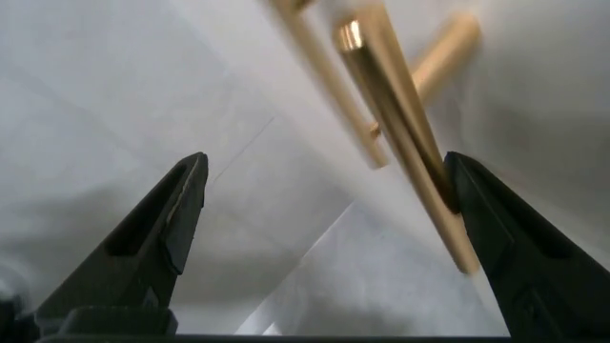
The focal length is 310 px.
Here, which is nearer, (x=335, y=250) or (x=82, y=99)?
(x=82, y=99)

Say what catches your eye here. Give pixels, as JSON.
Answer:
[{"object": "gold handle bar", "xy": [400, 124]}]

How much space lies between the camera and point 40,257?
0.50 meters

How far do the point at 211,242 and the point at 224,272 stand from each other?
0.11 meters

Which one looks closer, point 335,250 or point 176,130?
point 176,130

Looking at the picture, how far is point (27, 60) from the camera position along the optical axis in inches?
14.69

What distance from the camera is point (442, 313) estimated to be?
635 mm

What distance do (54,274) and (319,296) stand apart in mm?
569

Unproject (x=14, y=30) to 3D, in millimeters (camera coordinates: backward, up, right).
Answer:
(-356, 162, -336)

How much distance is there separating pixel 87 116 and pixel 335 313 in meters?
0.67

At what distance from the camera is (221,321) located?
2.604ft

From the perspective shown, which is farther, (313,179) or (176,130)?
(313,179)

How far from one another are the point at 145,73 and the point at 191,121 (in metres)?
0.10

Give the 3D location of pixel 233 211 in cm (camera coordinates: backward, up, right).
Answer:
(-63.1, -8.2, -14.4)

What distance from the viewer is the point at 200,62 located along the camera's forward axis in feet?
1.53

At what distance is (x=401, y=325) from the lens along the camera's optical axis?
0.67 m

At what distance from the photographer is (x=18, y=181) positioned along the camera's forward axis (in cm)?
43.0

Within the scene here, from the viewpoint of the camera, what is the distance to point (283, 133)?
1.961 ft
